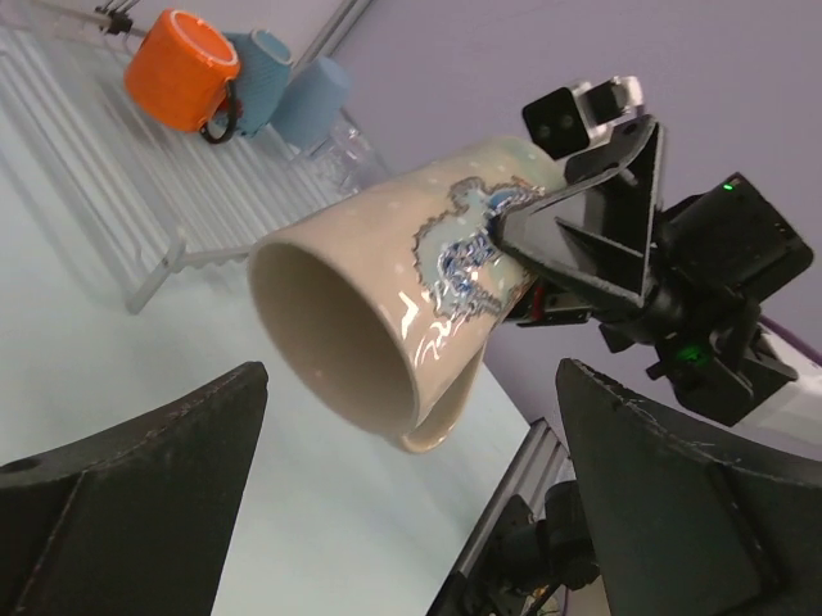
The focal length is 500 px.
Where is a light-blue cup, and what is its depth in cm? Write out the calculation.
Location: (315, 96)
Edges: (290, 142), (333, 62)
Size in the image = √((333 - 290)² + (142 - 62)²) = 91 px
Real size ≈ 11.6 cm
Distance = focal length × real size / size in the image = 500 × 11.6 / 91 = 63.7 cm
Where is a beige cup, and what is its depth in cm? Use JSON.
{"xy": [383, 291], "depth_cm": 16.9}
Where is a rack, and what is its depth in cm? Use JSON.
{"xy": [163, 202], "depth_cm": 38.3}
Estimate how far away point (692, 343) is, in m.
0.329
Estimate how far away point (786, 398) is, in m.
0.349
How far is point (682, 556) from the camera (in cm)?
7.9
